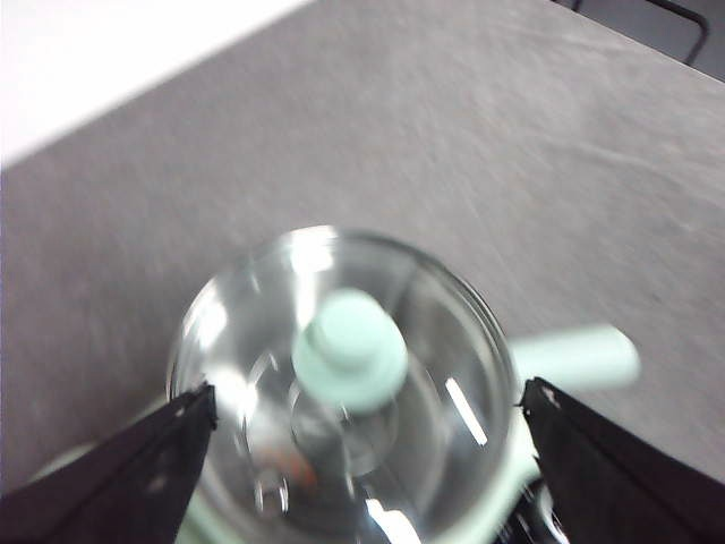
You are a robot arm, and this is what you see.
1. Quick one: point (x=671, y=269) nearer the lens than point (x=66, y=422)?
No
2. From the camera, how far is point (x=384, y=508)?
0.212 m
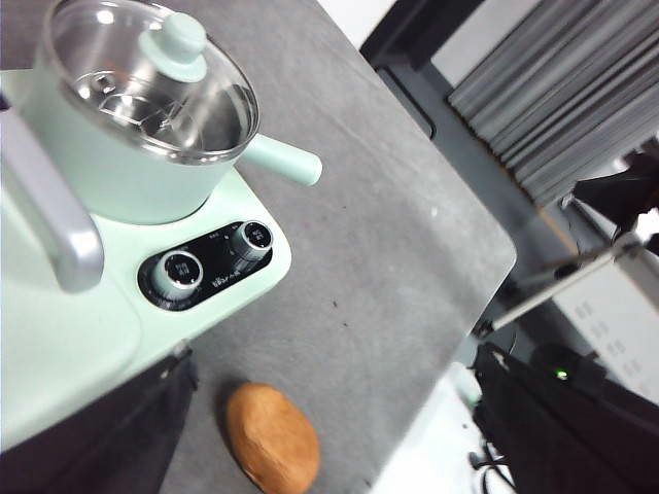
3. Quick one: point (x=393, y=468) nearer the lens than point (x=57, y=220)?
No
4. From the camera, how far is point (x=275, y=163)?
0.430 m
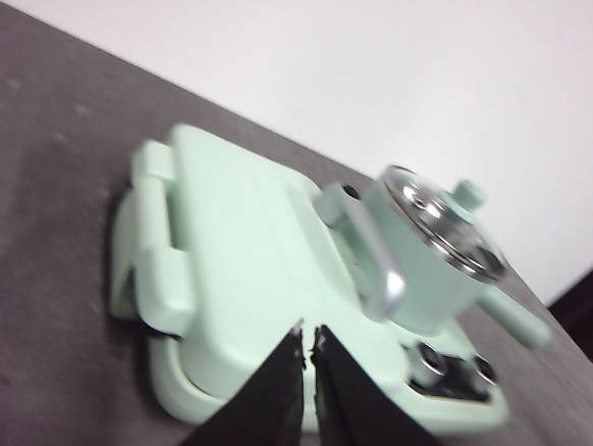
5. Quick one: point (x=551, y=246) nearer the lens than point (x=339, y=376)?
No
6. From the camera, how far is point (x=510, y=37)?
0.826 m
